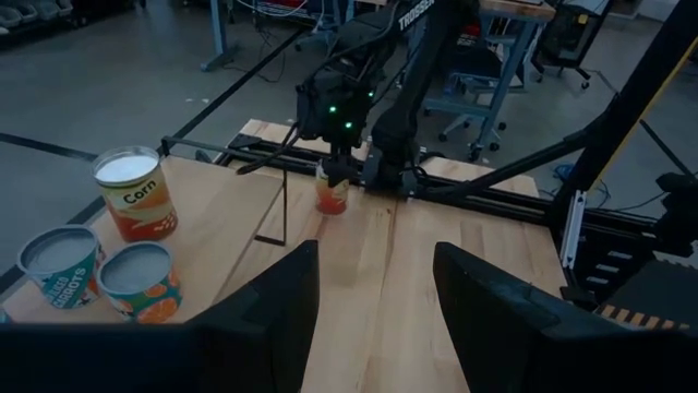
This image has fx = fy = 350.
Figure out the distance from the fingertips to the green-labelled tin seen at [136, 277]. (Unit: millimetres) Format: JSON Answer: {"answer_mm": 318}
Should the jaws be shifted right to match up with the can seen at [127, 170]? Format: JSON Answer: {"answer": false}
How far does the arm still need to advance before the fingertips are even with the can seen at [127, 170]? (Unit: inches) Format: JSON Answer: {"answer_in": 10.7}
